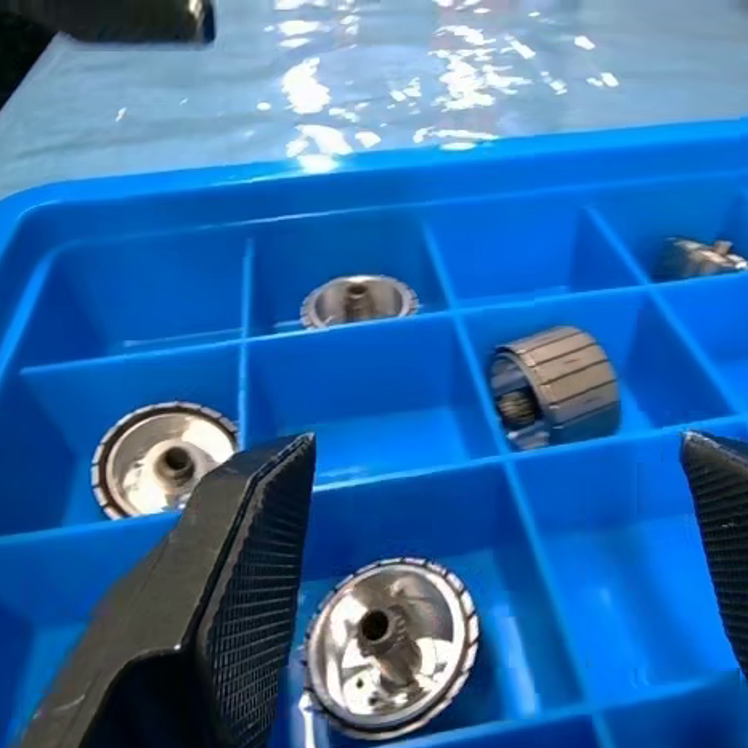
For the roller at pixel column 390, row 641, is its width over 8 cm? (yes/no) no
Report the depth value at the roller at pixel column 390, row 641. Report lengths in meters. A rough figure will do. 0.12 m
